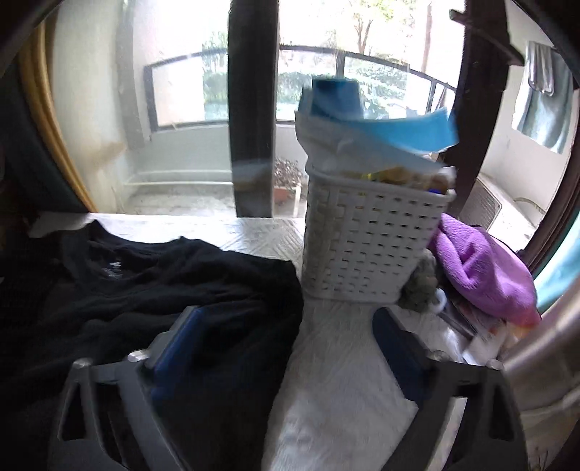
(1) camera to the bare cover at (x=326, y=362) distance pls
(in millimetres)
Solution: 153 millimetres
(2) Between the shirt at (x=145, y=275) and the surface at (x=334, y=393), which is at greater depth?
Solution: The shirt at (x=145, y=275)
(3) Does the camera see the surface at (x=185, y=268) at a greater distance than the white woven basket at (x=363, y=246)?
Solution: Yep
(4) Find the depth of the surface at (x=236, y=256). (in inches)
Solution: 8 inches
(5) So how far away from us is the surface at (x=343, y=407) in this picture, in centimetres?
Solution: 13 centimetres
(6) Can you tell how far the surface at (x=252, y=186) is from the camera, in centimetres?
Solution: 36 centimetres
